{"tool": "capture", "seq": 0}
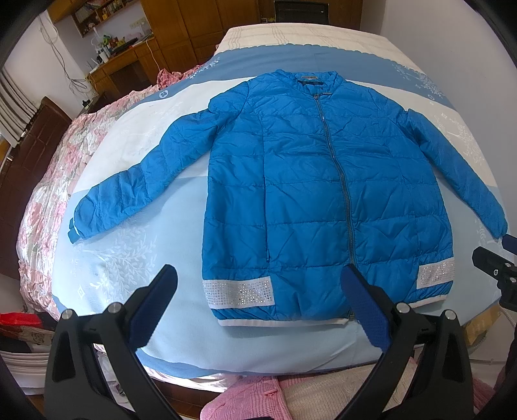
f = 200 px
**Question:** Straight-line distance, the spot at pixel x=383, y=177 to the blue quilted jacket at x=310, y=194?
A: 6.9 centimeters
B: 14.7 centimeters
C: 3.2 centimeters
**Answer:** B: 14.7 centimeters

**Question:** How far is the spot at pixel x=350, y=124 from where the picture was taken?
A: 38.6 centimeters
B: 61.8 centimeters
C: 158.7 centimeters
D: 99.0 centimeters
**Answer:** A: 38.6 centimeters

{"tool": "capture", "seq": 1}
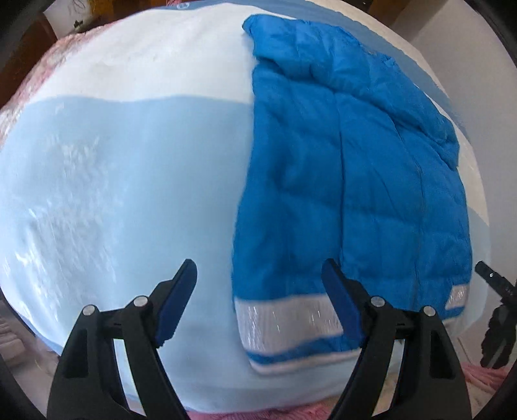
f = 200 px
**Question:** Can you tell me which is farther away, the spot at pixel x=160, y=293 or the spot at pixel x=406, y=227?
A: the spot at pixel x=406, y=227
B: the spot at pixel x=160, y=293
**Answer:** A: the spot at pixel x=406, y=227

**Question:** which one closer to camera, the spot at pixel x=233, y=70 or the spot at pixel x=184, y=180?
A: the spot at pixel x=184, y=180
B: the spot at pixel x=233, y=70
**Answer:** A: the spot at pixel x=184, y=180

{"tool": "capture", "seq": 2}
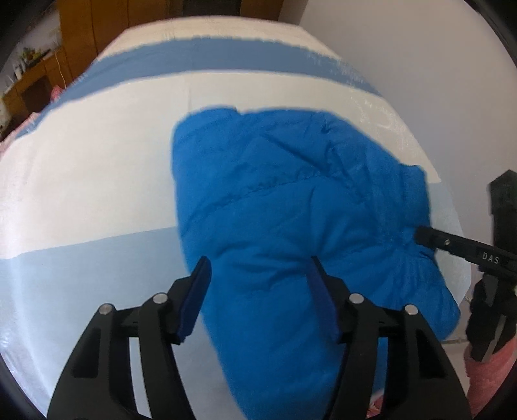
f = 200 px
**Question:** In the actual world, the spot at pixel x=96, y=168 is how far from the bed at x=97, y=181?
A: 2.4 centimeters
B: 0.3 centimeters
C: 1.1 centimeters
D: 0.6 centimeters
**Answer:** A: 2.4 centimeters

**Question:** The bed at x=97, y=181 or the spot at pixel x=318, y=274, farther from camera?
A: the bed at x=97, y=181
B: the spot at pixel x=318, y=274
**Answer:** A: the bed at x=97, y=181

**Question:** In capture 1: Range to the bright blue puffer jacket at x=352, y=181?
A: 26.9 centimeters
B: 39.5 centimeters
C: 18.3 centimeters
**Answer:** C: 18.3 centimeters

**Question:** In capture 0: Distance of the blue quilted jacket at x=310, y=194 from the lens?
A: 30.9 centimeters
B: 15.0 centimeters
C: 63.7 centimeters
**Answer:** A: 30.9 centimeters

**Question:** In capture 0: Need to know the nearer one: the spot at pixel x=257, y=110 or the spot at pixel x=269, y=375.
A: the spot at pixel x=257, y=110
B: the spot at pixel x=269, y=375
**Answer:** B: the spot at pixel x=269, y=375

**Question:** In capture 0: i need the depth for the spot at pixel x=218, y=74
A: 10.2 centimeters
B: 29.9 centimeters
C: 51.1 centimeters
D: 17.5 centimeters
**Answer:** C: 51.1 centimeters

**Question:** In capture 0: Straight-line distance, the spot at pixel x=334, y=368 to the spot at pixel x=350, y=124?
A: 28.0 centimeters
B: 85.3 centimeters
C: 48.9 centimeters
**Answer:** C: 48.9 centimeters

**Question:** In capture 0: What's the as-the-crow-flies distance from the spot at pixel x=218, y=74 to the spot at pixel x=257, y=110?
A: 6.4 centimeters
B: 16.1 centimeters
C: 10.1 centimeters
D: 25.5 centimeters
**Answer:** D: 25.5 centimeters

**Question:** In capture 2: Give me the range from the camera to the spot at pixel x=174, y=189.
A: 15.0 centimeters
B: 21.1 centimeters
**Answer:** B: 21.1 centimeters

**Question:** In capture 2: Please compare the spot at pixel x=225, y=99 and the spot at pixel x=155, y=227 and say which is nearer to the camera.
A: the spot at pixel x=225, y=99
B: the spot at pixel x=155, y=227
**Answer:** B: the spot at pixel x=155, y=227

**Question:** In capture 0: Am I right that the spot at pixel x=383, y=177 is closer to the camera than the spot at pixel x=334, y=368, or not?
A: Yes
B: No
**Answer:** B: No

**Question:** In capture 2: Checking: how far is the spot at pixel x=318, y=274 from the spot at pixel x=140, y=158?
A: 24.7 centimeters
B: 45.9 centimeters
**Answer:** A: 24.7 centimeters

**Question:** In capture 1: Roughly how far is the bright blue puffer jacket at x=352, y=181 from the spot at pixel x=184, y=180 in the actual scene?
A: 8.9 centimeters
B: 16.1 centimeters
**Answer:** B: 16.1 centimeters

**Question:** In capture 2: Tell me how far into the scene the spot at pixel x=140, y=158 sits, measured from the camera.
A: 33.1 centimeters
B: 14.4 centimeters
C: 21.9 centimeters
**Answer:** C: 21.9 centimeters

